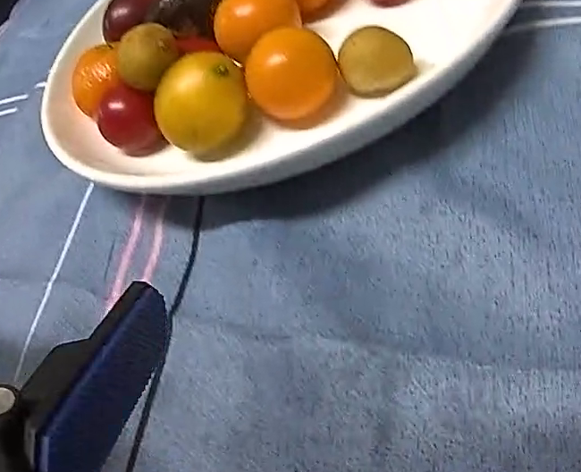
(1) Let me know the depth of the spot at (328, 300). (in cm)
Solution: 17.0 centimeters.
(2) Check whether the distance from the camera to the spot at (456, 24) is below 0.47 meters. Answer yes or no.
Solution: Yes.
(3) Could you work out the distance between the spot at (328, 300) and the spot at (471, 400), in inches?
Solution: 2.2 inches.
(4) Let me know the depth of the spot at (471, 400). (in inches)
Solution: 5.3 inches.
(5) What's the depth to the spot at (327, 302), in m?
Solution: 0.170 meters.
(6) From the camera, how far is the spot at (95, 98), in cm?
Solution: 24.6 centimeters.
